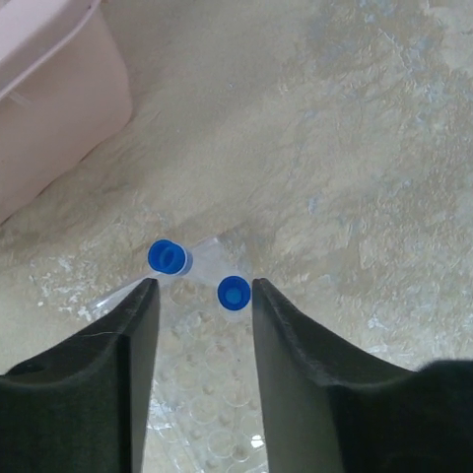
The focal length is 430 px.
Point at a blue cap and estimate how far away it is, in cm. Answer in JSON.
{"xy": [235, 290], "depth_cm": 16.2}
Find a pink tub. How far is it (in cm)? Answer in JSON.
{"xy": [20, 101], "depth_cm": 12.5}
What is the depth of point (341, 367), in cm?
7.4
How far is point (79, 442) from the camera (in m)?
0.060
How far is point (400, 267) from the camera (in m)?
0.241
